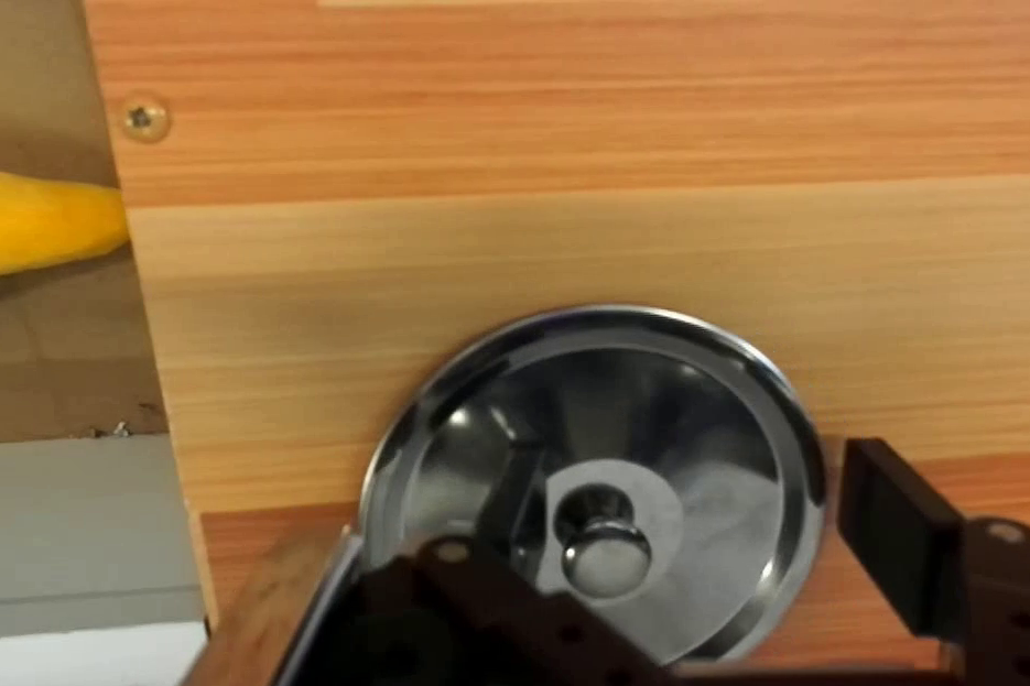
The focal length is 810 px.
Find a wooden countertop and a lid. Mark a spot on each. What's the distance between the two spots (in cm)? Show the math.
Wooden countertop: at (695, 242), depth ≈ 15.8 cm
Lid: at (695, 418), depth ≈ 16.7 cm
Offset across the image ≈ 3.5 cm
Depth offset = 16.7 − 15.8 = 0.9 cm
Straight-line distance = √(offset across the image² + depth offset²) = √(3.5² + 0.9²) = 3.6 cm
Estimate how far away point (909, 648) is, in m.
0.202
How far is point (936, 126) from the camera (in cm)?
15.4
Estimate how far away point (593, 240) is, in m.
0.155
